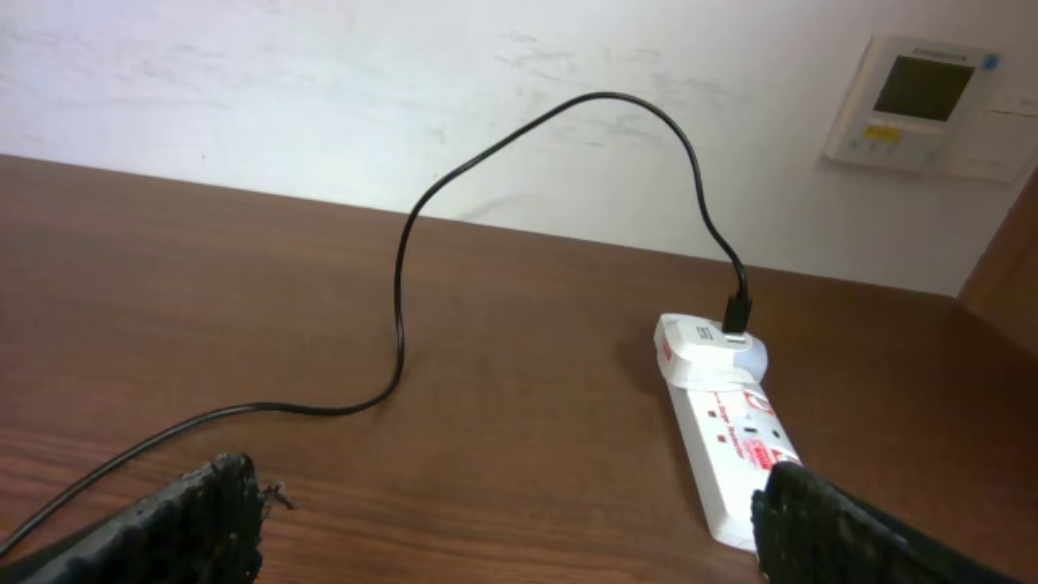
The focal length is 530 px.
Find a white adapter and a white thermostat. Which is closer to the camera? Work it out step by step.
White adapter: at (711, 362), depth ≈ 35.7 cm
White thermostat: at (925, 81), depth ≈ 51.7 cm
Compare the depths: 35.7 < 51.7
Closer: white adapter
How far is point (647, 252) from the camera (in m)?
0.63
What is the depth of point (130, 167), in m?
0.60
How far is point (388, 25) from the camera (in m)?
0.52
